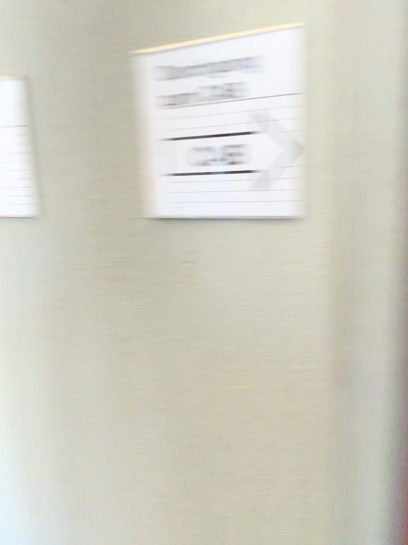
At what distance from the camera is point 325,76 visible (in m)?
0.50

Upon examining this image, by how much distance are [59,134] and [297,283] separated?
1.37ft

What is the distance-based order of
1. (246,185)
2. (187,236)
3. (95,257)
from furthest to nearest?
(95,257) → (187,236) → (246,185)

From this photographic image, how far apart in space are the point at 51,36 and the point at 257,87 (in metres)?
0.33

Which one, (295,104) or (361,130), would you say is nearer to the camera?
(361,130)

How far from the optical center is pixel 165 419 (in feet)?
2.32

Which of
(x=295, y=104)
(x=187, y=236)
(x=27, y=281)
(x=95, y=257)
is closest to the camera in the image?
(x=295, y=104)

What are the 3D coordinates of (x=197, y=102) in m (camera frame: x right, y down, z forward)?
(-0.01, -0.21, 0.57)

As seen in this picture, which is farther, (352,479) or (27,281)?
(27,281)

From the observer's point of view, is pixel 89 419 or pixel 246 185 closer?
pixel 246 185

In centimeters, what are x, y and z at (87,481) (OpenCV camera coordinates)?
(-21, 39, 81)

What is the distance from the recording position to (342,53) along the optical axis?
47 cm

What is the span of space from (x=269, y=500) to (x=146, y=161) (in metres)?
0.51

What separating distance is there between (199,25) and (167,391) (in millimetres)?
506

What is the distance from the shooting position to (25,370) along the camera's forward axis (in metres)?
0.83

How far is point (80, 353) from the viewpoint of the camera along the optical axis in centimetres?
76

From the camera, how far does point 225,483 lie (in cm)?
68

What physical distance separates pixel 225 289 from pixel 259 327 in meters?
0.07

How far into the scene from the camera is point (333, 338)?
55 centimetres

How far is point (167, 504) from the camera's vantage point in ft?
2.42

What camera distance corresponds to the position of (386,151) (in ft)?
1.49

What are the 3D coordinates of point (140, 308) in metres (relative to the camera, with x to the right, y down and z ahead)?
(-0.09, 0.06, 0.68)

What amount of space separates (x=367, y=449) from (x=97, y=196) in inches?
19.5
